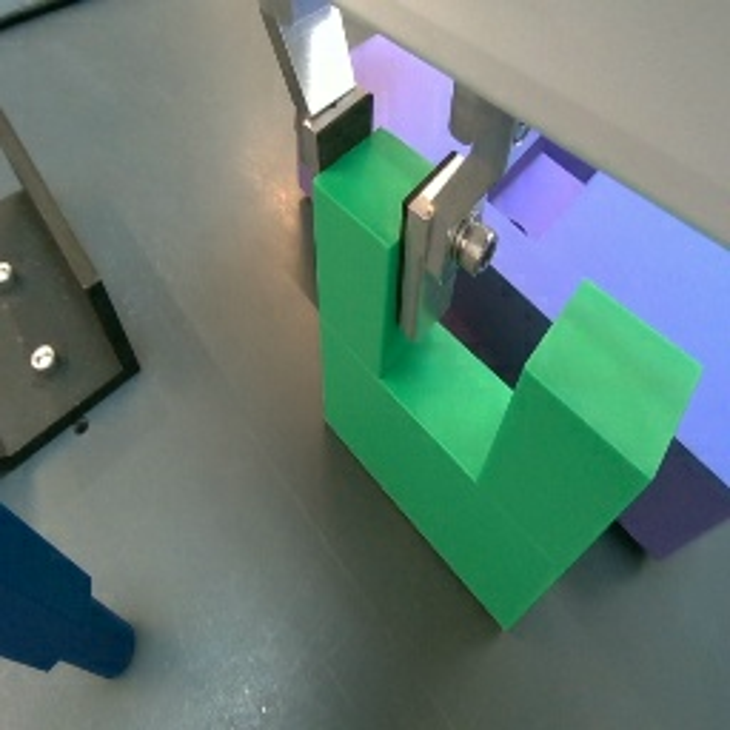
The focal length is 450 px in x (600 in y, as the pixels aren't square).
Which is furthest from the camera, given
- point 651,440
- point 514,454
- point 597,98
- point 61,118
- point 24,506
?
point 61,118

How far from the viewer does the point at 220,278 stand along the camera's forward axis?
9.43 inches

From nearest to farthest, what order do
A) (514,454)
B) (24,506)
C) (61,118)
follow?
(514,454)
(24,506)
(61,118)

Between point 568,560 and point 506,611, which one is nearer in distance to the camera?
point 568,560

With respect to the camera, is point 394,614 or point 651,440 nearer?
point 651,440

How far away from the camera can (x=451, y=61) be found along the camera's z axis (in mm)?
77

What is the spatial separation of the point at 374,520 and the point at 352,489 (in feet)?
0.047

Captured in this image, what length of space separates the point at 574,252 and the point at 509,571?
104mm

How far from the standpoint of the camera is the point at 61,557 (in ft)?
0.375

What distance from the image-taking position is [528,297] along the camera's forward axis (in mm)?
175

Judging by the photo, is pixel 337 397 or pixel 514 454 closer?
pixel 514 454

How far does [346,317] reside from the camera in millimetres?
153

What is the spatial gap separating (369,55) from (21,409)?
0.704 ft

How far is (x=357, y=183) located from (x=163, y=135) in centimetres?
21.2

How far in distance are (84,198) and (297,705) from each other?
0.780 feet

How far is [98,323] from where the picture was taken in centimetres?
21.5

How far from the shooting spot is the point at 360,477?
0.197m

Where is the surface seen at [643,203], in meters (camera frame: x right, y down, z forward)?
(0.133, -0.056, 0.204)

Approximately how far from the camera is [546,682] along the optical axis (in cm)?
16.7

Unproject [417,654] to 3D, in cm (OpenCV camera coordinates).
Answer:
(2.3, 8.3, 16.9)

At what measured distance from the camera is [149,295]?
232mm

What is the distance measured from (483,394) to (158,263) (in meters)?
0.181

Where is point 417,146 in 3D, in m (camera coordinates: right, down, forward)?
(0.029, -0.078, 0.211)
